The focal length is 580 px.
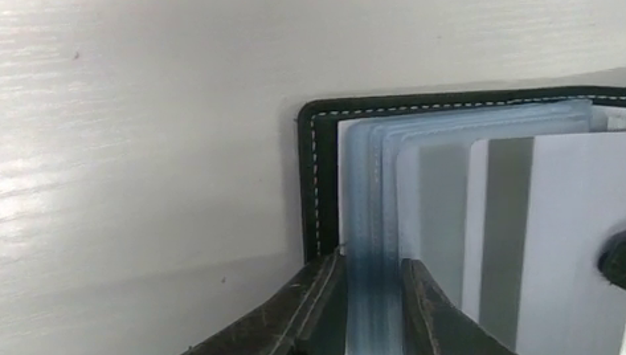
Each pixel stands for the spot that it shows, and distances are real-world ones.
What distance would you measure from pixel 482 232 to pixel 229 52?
80 mm

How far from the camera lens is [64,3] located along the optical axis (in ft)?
0.41

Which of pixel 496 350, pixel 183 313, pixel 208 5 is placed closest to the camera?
pixel 496 350

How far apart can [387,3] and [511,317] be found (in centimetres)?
9.5

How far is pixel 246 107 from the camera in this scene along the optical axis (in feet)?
0.46

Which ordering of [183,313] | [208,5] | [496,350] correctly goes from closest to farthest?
[496,350], [208,5], [183,313]

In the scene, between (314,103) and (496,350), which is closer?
(496,350)

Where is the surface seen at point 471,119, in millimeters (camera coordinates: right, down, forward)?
(42, -15, 147)

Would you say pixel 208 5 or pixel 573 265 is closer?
pixel 208 5

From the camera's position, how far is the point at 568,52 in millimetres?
157

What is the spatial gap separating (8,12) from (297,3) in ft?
0.19

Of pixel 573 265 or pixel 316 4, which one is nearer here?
pixel 316 4

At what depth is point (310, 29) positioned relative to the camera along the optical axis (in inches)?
5.45

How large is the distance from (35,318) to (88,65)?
6.1 centimetres

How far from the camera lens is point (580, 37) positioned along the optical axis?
0.16m

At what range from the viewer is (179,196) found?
5.63 inches

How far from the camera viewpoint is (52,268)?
0.14 meters

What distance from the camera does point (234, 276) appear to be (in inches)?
6.01

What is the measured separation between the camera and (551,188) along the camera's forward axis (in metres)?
0.15

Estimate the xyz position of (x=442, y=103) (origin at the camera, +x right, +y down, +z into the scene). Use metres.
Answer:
(0.035, -0.020, 0.152)

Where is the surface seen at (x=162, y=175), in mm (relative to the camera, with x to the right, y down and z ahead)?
(-35, 0, 141)

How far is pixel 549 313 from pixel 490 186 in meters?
0.05

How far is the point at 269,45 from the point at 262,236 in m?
0.05
